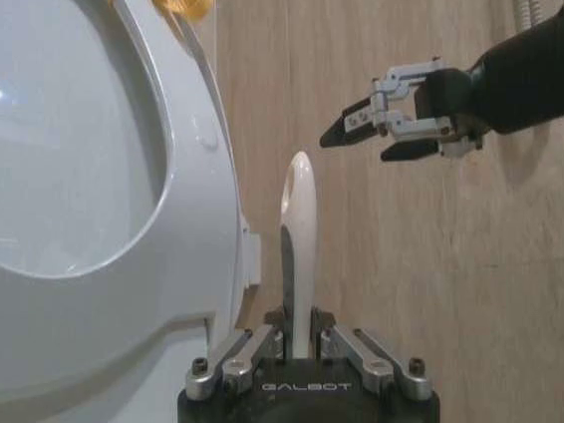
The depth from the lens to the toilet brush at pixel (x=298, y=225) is 6.5 inches.
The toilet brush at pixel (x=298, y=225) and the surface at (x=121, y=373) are 9.6 inches apart.
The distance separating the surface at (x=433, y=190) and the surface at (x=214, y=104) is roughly 14.5 inches.
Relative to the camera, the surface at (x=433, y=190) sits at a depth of 21.2 inches.
